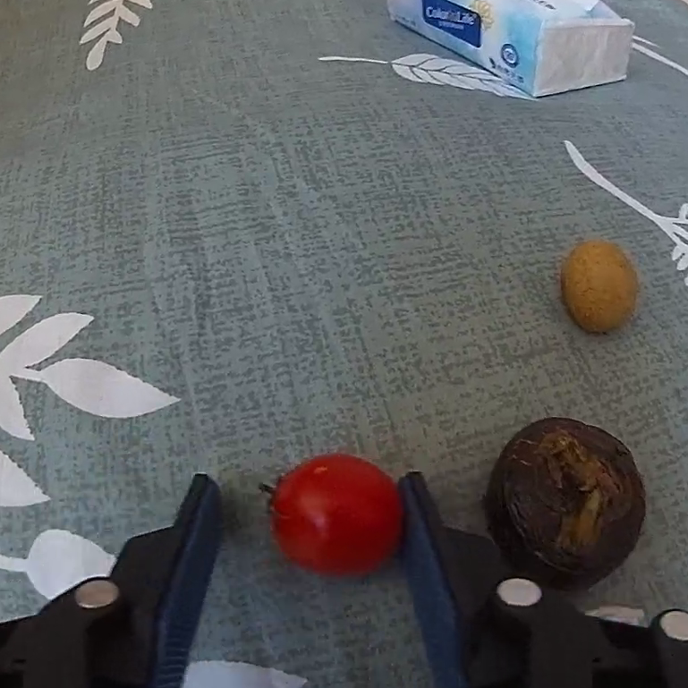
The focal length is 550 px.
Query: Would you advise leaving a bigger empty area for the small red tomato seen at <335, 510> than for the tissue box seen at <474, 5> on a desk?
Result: no
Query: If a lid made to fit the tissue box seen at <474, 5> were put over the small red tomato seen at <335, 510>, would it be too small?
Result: no
